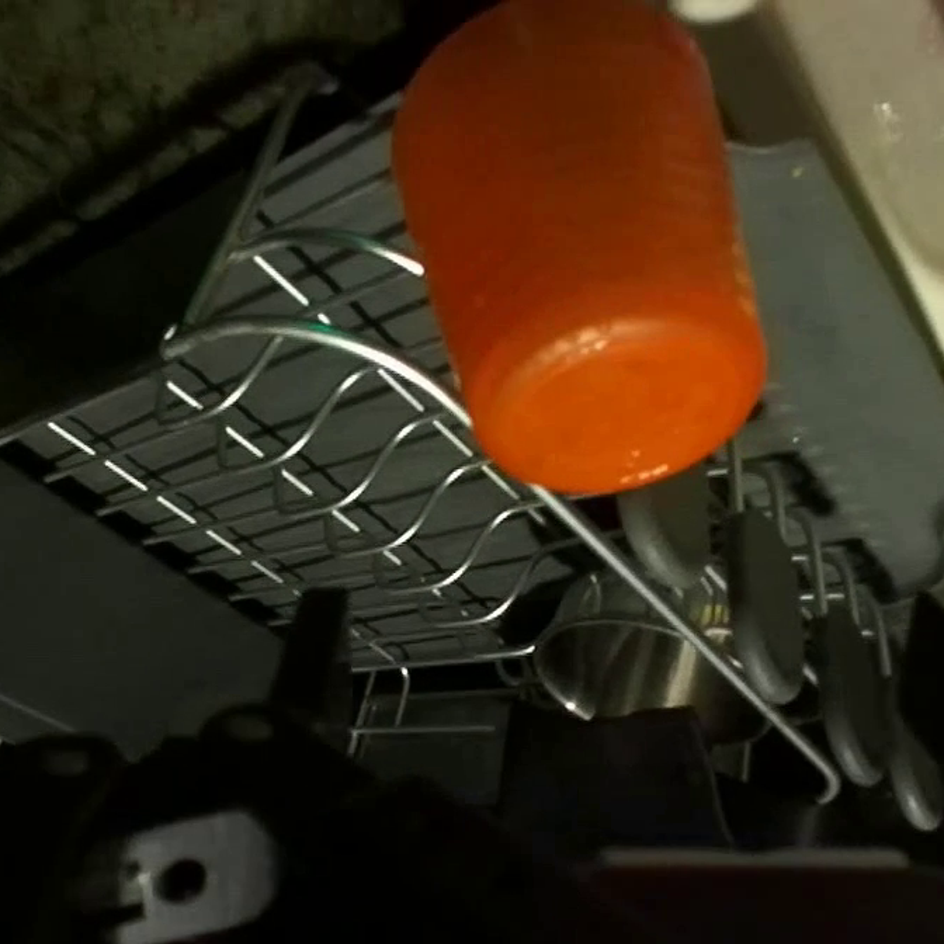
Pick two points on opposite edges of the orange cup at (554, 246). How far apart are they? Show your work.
True size ≈ 5.9 cm
Edges: (428, 277), (732, 204)
Size in the image = √((732 − 428)² + (277 − 204)²) = 313 px
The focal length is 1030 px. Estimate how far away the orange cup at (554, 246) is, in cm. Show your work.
Distance from the camera = focal length × true size ÷ size in the image = 1030 × 5.9 ÷ 313 = 19.4 cm
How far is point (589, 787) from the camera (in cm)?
41.6
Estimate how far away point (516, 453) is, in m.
0.199
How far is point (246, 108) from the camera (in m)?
0.342
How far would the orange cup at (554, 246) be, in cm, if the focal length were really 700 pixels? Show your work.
Distance from the camera = focal length × true size ÷ size in the image = 700 × 5.9 ÷ 313 = 13.2 cm
